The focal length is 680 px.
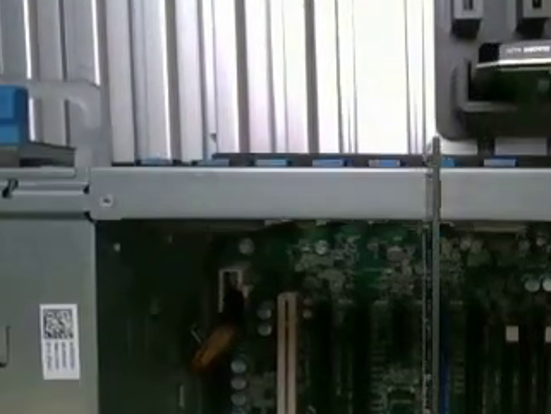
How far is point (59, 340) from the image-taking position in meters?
0.241

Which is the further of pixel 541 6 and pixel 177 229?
pixel 541 6

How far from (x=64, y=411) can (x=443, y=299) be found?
0.674 feet

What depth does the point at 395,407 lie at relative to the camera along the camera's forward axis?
1.205 feet

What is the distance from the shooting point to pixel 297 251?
0.377 metres

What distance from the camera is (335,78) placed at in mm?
389

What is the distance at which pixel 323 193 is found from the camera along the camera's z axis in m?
0.220

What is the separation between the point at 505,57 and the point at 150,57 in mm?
207

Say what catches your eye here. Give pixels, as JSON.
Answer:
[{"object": "ram", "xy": [433, 320]}]

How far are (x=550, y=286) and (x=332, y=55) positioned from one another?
177mm

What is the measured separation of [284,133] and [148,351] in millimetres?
158

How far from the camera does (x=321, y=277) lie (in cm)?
37.5

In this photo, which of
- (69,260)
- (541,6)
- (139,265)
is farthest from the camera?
(541,6)

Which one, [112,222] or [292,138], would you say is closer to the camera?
[112,222]

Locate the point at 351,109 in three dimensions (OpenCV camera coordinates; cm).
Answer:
(4.3, -5.6, 38.7)

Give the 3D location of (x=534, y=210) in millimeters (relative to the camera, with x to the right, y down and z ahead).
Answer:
(83, 1, 209)

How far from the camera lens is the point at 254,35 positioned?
0.398 metres

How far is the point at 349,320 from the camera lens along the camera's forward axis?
0.372 metres
